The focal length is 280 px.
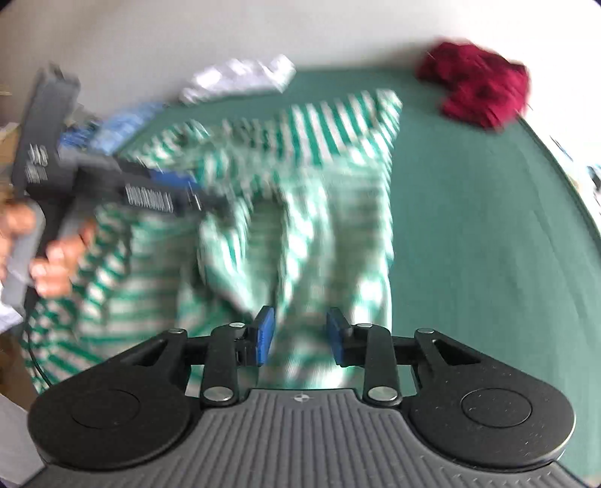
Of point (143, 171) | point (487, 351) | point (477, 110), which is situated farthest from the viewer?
point (477, 110)

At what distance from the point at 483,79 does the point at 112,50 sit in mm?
1111

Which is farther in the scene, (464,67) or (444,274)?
(464,67)

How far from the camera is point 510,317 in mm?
166

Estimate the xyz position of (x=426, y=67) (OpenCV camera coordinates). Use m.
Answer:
(0.266, -0.395, 0.482)

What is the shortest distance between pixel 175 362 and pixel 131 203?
6.09 inches

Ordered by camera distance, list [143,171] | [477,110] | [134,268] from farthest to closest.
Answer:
[477,110] > [134,268] > [143,171]

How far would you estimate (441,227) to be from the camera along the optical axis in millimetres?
232

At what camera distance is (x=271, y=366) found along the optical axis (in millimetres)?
168

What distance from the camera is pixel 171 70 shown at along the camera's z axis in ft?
2.276

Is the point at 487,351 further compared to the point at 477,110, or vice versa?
the point at 477,110

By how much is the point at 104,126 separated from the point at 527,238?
3.590 ft

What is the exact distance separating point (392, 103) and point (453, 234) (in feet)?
0.734

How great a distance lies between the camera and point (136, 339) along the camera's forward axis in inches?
6.97

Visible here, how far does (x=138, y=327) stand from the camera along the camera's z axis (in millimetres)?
182

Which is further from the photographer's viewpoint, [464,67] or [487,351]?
[464,67]

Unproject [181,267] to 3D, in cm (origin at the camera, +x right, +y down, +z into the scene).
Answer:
(-10.2, 1.7, 21.4)

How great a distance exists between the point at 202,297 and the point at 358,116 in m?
0.277

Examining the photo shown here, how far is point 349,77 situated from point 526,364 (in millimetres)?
632

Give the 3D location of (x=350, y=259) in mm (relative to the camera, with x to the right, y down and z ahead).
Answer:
(34, 9, 208)

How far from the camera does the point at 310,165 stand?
277mm

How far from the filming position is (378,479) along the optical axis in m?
0.034

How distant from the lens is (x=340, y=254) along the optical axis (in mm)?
214
